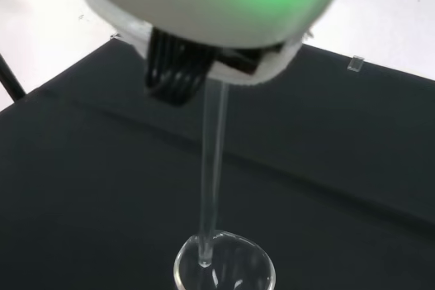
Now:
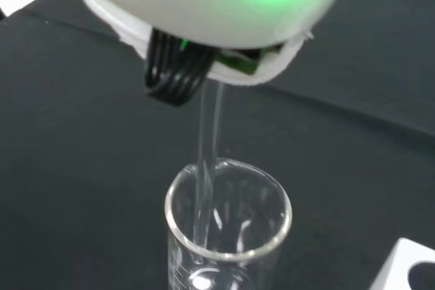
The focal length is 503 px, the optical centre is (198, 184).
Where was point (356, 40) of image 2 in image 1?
[330, 123]
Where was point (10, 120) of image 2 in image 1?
[31, 188]
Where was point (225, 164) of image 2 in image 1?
[222, 235]
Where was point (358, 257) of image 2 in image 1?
out of view
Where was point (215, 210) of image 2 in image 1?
[213, 271]
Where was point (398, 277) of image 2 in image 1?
out of view
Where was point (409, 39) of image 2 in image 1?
[377, 123]
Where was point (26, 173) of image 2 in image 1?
[45, 236]
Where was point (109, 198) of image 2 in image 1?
[118, 259]
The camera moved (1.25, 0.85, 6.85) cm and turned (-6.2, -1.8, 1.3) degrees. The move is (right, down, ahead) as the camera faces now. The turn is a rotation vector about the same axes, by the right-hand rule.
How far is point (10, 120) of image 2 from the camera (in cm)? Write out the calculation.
Same point in image 1: (31, 188)
Lens distortion: small
Corrected for the turn = (31, 188) rotated by (6.2, 1.8, -1.3) degrees = (47, 137)
Parallax in x = 47 - 10 = 37 px
Pixels from centre = 47 - 198 = -151 px
Depth = (focal length × move right - pixels from centre × move ahead) / parallax = (503 × 1.25 - (-151) × 6.85) / 37 = (628.75 - (-1034.35)) / 37 = 1663.1 / 37 = 44.9 cm
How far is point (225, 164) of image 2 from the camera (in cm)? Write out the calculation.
Same point in image 1: (222, 235)
Lens distortion: small
Corrected for the turn = (222, 235) rotated by (6.2, 1.8, -1.3) degrees = (238, 180)
Parallax in y = 180 - 164 = 16 px
Pixels from centre = 180 - 184 = -4 px
Depth = (focal length × move down - pixels from centre × move ahead) / parallax = (503 × 0.85 - (-4) × 6.85) / 16 = (427.55 - (-27.4)) / 16 = 454.95 / 16 = 28.4 cm
